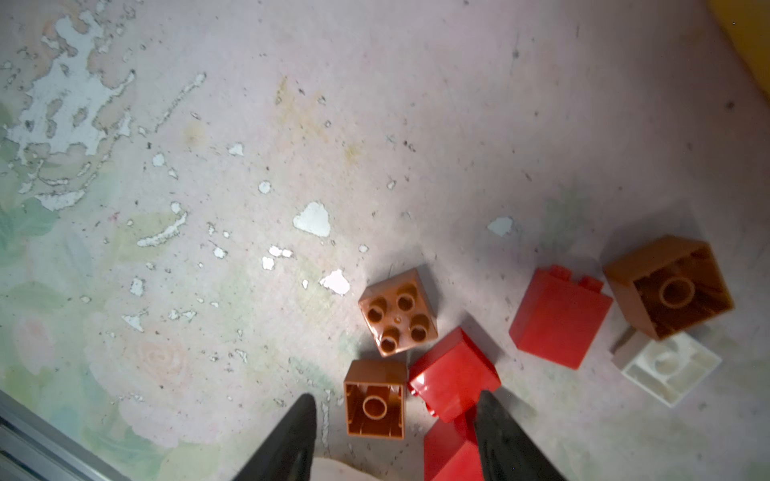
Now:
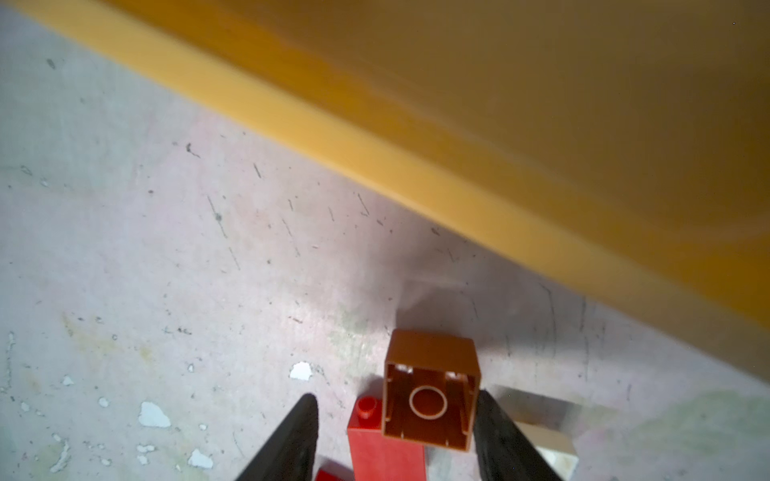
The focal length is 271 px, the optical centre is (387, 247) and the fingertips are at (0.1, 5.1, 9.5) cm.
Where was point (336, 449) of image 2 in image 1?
[486, 311]
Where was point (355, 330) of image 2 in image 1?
[573, 205]
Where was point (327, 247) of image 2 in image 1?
[594, 122]
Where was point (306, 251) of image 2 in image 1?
[576, 118]
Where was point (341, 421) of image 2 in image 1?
[509, 286]
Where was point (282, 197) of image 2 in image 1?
[584, 63]
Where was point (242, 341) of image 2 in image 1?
[462, 177]
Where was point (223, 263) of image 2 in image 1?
[491, 97]
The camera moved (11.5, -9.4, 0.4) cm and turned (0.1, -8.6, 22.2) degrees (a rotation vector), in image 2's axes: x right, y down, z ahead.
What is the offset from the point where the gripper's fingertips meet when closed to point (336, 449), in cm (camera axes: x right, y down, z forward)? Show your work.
Same point in image 1: (486, 311)
Lens distortion: small
Without the rotation = (486, 311) rotated by (-0.1, 8.6, -22.2) degrees = (553, 263)
Disparity in x = 553 - 336 = 217 px
Pixels from centre = 553 - 387 = 166 px
Depth = (focal length · move right - pixels from centre · move ahead) / disparity = (271 · 11.5 - 166 · 0.4) / 217 = (3116.5 - 66.4) / 217 = 3050.1 / 217 = 14.1 cm
Right of the camera ≈ -2.7 cm
Down from the camera ≈ 9.8 cm
Offset = (right, down, depth) - fingertips = (-2.7, 9.8, 14.1) - (0.1, 5.1, 9.5) = (-2.8, 4.7, 4.6) cm
Would the fingertips close on that exact spot? no
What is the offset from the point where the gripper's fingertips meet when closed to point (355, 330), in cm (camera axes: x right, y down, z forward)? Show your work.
Same point in image 1: (573, 205)
Lens distortion: small
Without the rotation = (573, 205) rotated by (-0.1, 8.6, -22.2) degrees = (604, 117)
Disparity in x = 604 - 355 = 249 px
Pixels from centre = 604 - 387 = 217 px
Depth = (focal length · move right - pixels from centre · move ahead) / disparity = (271 · 11.5 - 217 · 0.4) / 249 = (3116.5 - 86.8) / 249 = 3029.7 / 249 = 12.2 cm
Right of the camera ≈ -1.4 cm
Down from the camera ≈ 3.5 cm
Offset = (right, down, depth) - fingertips = (-1.4, 3.5, 12.2) - (0.1, 5.1, 9.5) = (-1.5, -1.6, 2.7) cm
Would the fingertips close on that exact spot? no
